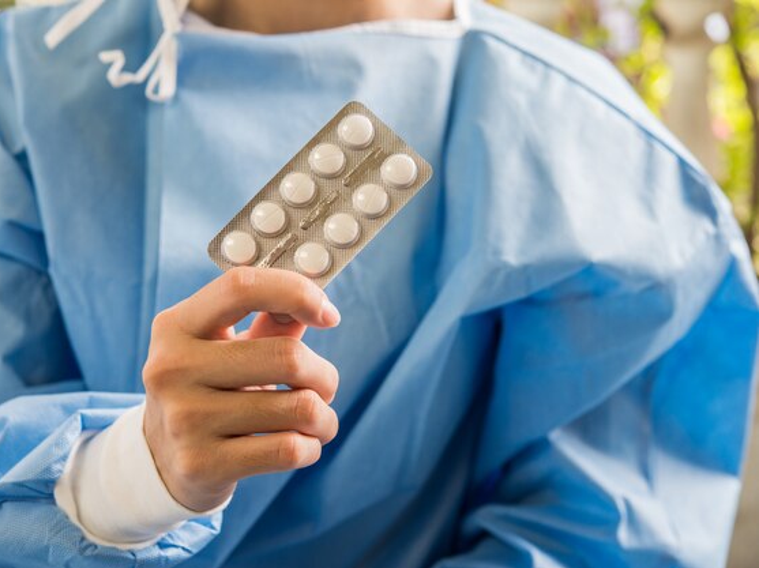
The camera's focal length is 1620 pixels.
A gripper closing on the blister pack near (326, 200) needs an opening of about 4.2 centimetres.
